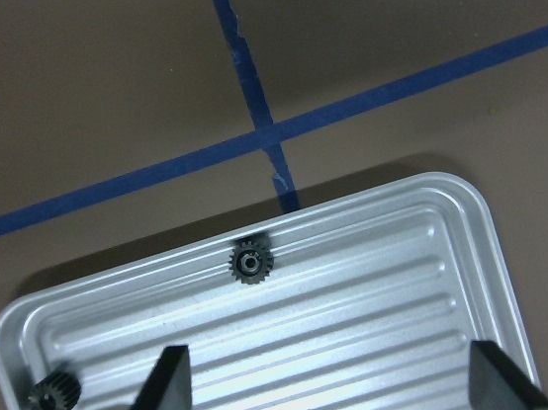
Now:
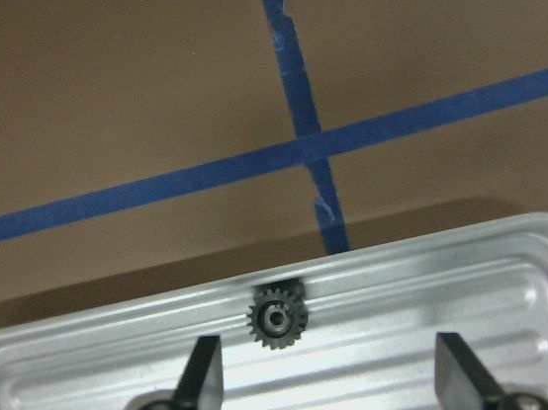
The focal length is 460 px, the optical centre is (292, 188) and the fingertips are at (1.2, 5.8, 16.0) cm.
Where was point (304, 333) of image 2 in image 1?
[271, 272]
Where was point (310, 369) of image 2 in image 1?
[277, 298]
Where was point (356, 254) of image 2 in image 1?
[304, 212]
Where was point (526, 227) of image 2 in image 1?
[423, 183]
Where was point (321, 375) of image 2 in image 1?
[286, 301]
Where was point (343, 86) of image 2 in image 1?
[288, 88]
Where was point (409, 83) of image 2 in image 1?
[335, 83]
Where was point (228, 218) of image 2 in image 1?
[208, 193]
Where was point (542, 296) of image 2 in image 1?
[439, 231]
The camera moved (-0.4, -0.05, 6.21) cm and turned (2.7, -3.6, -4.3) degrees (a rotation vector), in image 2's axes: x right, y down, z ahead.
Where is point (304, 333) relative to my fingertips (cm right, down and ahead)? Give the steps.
Match in image 1: (271, 272)
Lens distortion: small
Corrected for the turn = (271, 272) rotated by (-2.7, 3.6, 4.3) degrees = (293, 294)
Disparity in y = 294 - 333 = -39 px
Pixels from centre = 294 - 188 = 106 px
Depth = (focal length · move down - pixels from centre · move ahead) / disparity = (460 · (-0.05) - 106 · 6.21) / (-39) = (-23 - 658.26) / (-39) = -681.26 / (-39) = 17.5 cm
Right of the camera = (x - centre x) · depth / focal length = (304 - 292) · 17.5 / 460 = 0.5 cm
Down from the camera = (y - centre y) · depth / focal length = (333 - 188) · 17.5 / 460 = 5.5 cm
From the fingertips = (right, down, depth) - fingertips = (0.5, 5.5, 17.5) - (1.2, 5.8, 16.0) = (-0.7, -0.3, 1.5) cm
Would closing now pinch that exact spot? no
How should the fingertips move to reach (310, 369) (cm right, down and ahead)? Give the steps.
Match in image 1: (277, 298)
Lens distortion: small
Corrected for the turn = (277, 298) rotated by (-2.7, 3.6, 4.3) degrees = (297, 321)
Disparity in y = 321 - 369 = -48 px
Pixels from centre = 321 - 188 = 133 px
Depth = (focal length · move down - pixels from centre · move ahead) / disparity = (460 · (-0.05) - 133 · 6.21) / (-48) = (-23 - 825.93) / (-48) = -848.93 / (-48) = 17.7 cm
Right of the camera = (x - centre x) · depth / focal length = (310 - 292) · 17.7 / 460 = 0.7 cm
Down from the camera = (y - centre y) · depth / focal length = (369 - 188) · 17.7 / 460 = 7.0 cm
From the fingertips = (right, down, depth) - fingertips = (0.7, 7.0, 17.7) - (1.2, 5.8, 16.0) = (-0.5, 1.2, 1.7) cm
Would closing now pinch that exact spot? no
